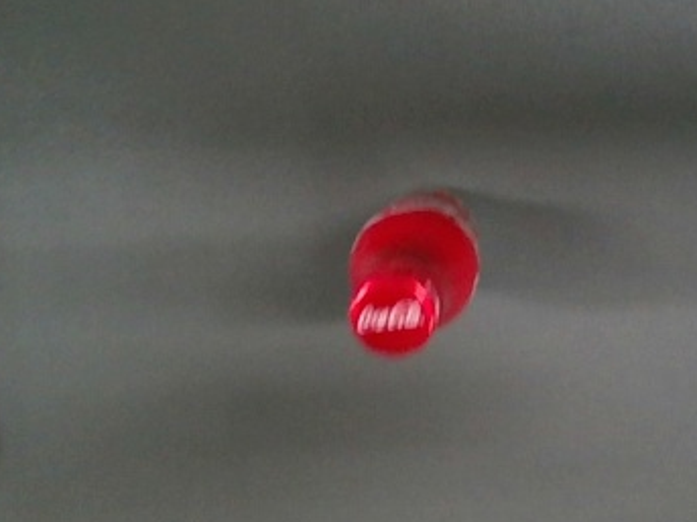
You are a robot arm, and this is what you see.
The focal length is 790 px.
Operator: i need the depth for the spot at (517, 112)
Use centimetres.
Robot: 40.0 cm.
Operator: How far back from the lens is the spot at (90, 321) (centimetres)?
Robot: 45.3 cm.
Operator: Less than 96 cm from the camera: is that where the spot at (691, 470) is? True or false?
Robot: True.
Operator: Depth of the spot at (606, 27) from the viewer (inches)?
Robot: 15.2 in.
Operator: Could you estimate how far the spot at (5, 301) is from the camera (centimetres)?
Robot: 45.9 cm.
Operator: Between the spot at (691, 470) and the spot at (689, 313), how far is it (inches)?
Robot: 3.6 in.
